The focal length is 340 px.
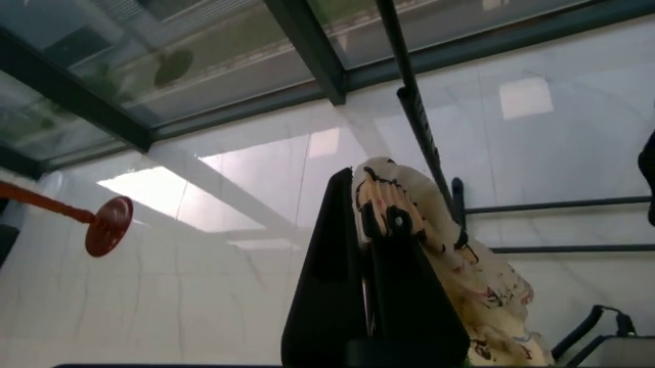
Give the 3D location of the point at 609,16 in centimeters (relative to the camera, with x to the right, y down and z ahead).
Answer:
(97.1, -57.3, 110.7)

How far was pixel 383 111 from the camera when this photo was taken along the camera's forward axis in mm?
1416

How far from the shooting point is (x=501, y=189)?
1058 millimetres

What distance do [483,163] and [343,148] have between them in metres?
0.558

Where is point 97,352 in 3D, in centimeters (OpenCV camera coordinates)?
(-105.5, 78.5, 157.0)

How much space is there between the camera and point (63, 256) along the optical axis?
2.042 m

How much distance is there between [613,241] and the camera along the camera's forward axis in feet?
2.868

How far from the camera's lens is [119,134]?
1.933 m

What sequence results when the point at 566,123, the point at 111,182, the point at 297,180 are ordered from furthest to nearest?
the point at 111,182
the point at 297,180
the point at 566,123

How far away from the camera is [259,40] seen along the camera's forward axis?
4.732 ft

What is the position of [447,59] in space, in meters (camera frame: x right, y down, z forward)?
(0.517, -0.519, 1.355)

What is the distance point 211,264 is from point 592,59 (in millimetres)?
1628

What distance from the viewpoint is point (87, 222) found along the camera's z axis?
1828 mm

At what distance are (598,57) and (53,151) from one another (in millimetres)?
3210

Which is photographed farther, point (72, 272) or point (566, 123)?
point (72, 272)

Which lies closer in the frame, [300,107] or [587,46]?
[587,46]

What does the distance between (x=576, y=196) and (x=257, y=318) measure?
1.131 m

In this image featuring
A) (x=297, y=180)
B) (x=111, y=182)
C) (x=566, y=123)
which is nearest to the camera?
(x=566, y=123)

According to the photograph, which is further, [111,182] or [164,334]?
[111,182]

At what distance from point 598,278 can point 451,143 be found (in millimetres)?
585

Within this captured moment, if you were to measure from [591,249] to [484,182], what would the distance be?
336mm

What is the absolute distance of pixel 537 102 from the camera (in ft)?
3.672

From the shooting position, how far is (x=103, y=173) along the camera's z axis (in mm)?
2202
